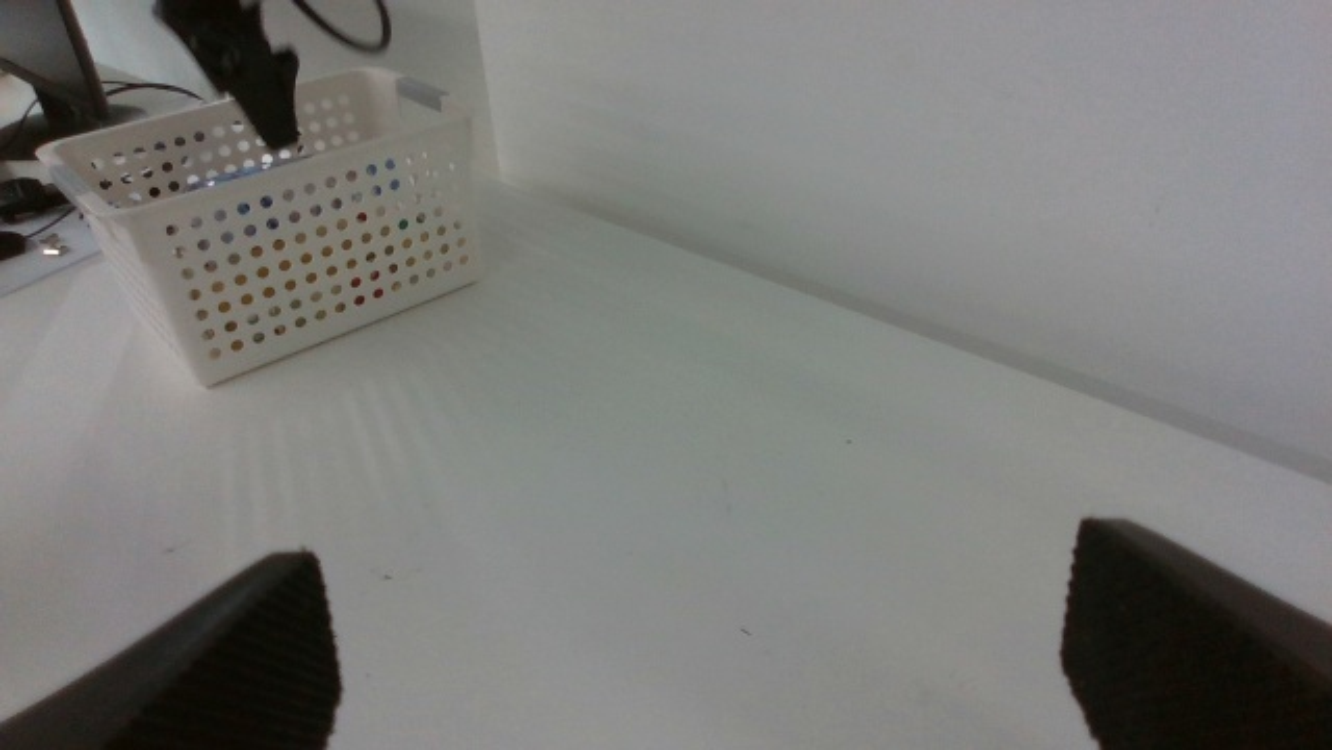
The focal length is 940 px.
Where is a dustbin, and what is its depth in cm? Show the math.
Location: (294, 251)
Edges: (115, 268), (469, 176)
Apparent size = √((469 - 115)² + (268 - 176)²) = 366 px
Physical size ≈ 25.7 cm
Depth = focal length · physical size / apparent size = 940 · 25.7 / 366 = 66.0 cm
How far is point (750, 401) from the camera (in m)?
0.618
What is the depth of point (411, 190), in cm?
71.7
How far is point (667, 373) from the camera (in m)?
0.644
